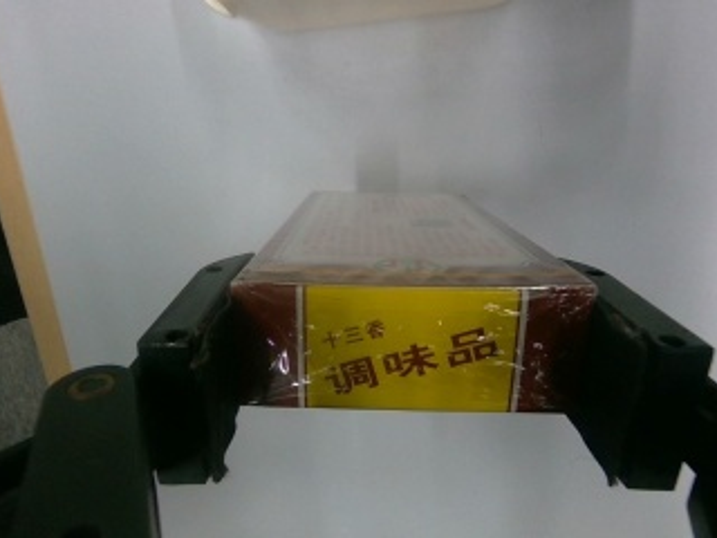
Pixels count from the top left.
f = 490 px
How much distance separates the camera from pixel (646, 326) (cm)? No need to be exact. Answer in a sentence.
The distance between the lens and pixel (646, 326) is 7 centimeters.

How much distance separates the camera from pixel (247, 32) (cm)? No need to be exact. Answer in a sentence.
The distance between the lens and pixel (247, 32) is 22 centimeters.

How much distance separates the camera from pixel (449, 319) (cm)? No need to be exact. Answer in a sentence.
The distance between the lens and pixel (449, 319) is 8 centimeters.

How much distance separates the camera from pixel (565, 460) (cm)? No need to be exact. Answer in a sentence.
The distance between the lens and pixel (565, 460) is 28 centimeters.

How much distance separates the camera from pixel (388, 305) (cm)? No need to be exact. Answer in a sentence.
The distance between the lens and pixel (388, 305) is 8 centimeters.

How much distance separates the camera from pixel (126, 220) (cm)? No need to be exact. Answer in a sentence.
The distance between the lens and pixel (126, 220) is 25 centimeters.

